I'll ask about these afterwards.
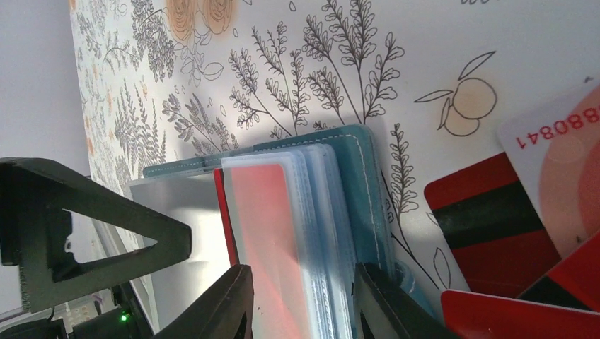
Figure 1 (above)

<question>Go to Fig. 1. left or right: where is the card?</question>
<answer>Right.</answer>
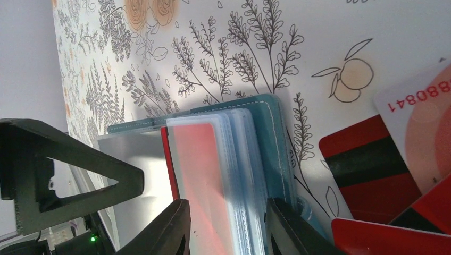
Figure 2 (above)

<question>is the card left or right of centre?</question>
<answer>Right.</answer>
